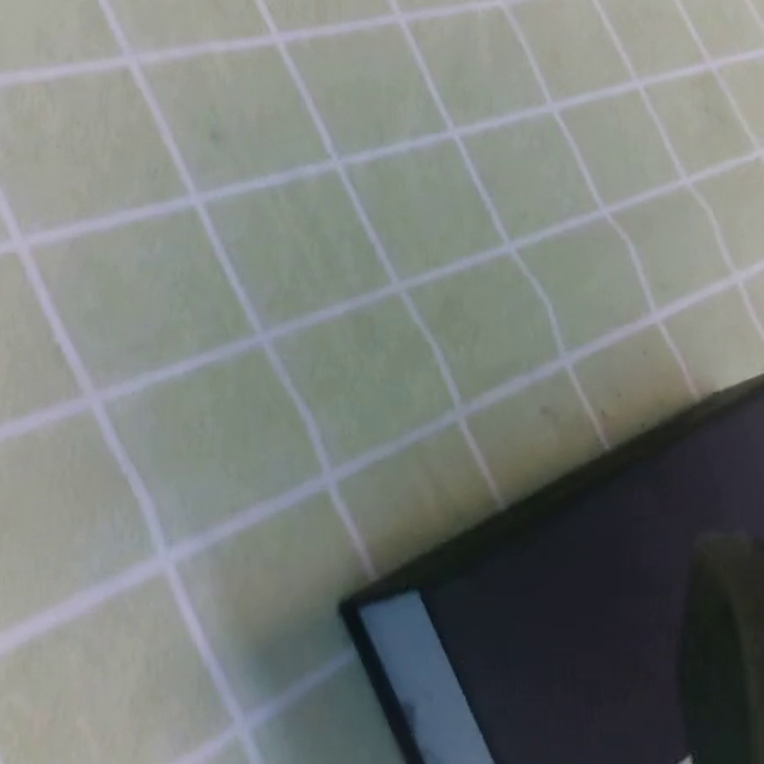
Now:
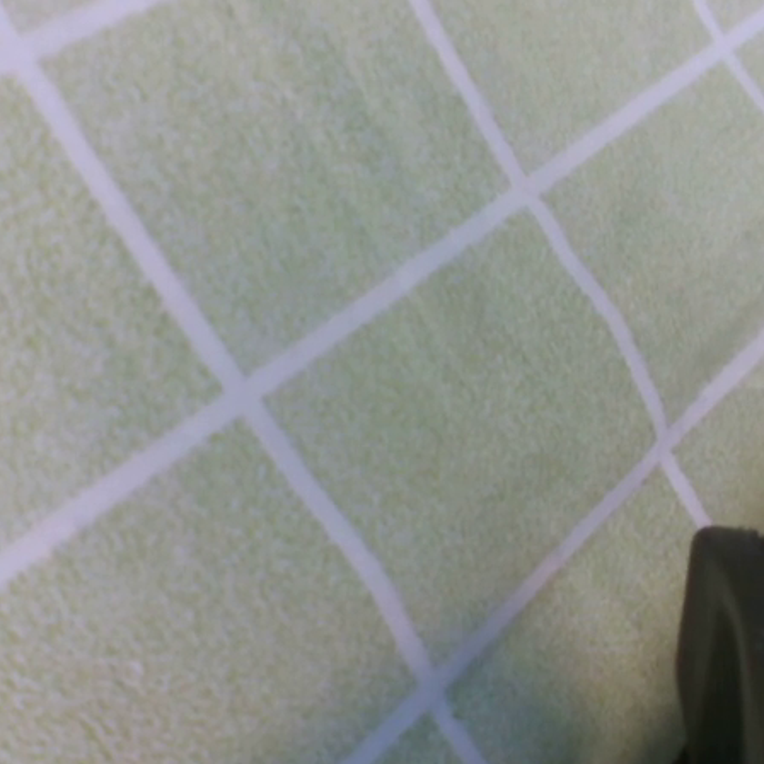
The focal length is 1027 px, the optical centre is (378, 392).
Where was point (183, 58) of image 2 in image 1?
[252, 211]
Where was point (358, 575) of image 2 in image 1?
[299, 420]
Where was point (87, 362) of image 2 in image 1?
[200, 311]
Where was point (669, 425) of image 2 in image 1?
[462, 404]
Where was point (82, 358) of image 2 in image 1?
[198, 309]
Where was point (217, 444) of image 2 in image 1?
[246, 353]
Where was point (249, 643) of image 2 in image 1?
[249, 430]
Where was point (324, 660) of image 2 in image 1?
[280, 448]
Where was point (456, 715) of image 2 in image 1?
[337, 494]
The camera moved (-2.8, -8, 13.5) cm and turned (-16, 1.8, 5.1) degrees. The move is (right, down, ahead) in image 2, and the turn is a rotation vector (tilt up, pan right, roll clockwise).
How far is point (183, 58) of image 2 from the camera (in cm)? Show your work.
Match in image 1: (252, 211)
Lens distortion: small
With the camera's turn undone = (252, 211) rotated by (16, -1.8, -5.1) degrees = (175, -95)
Shift in y = -95 − 58 = -153 px
Pixels from centre = -95 − 392 = -487 px
Depth = (focal length × move down − pixels from centre × move ahead) / shift = (1027 × (-8) − (-487) × 13.5) / (-153) = (-8216 − (-6574.5)) / (-153) = -1641.5 / (-153) = 10.7 cm
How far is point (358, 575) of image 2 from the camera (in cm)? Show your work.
Match in image 1: (299, 420)
Lens distortion: small
With the camera's turn undone = (299, 420) rotated by (16, -1.8, -5.1) degrees = (253, 136)
Shift in y = 136 − 575 = -439 px
Pixels from centre = 136 − 392 = -256 px
Depth = (focal length × move down − pixels from centre × move ahead) / shift = (1027 × (-8) − (-256) × 13.5) / (-439) = (-8216 − (-3456)) / (-439) = -4760 / (-439) = 10.8 cm
